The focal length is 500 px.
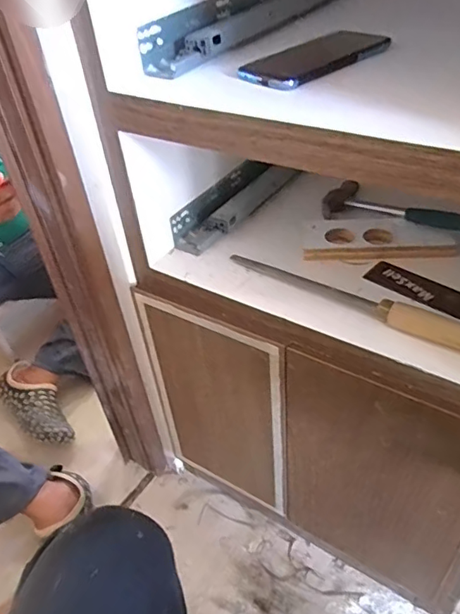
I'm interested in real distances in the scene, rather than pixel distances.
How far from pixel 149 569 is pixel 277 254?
0.388 metres

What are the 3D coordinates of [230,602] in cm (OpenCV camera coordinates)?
(0.0, 48.0, 80.0)

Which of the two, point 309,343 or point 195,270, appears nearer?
point 309,343

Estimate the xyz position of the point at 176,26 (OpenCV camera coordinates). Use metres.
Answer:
(-0.058, -0.299, 0.550)

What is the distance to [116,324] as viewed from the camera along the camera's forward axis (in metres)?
0.726

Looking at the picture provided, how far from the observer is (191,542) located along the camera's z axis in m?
0.889

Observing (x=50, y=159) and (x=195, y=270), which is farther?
(x=195, y=270)

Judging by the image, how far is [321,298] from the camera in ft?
1.844

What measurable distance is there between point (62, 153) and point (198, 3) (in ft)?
0.731

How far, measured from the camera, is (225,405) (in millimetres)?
732

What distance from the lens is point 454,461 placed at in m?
0.503

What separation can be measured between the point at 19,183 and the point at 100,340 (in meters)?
0.255

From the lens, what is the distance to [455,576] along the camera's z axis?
640 millimetres

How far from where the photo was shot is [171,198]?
645mm

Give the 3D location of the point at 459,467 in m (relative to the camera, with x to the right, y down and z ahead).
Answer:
(0.230, 0.161, 0.502)

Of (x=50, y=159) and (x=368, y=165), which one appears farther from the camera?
(x=50, y=159)

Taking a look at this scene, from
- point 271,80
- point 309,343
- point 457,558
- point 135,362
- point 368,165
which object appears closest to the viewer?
point 368,165

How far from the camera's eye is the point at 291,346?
55.9 centimetres

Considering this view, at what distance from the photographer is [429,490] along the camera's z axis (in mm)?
555

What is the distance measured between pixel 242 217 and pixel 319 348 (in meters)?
0.233

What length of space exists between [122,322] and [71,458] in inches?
18.03

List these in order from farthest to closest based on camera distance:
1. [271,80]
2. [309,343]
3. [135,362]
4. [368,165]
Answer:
[135,362]
[309,343]
[271,80]
[368,165]

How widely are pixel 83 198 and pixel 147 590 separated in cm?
42.6
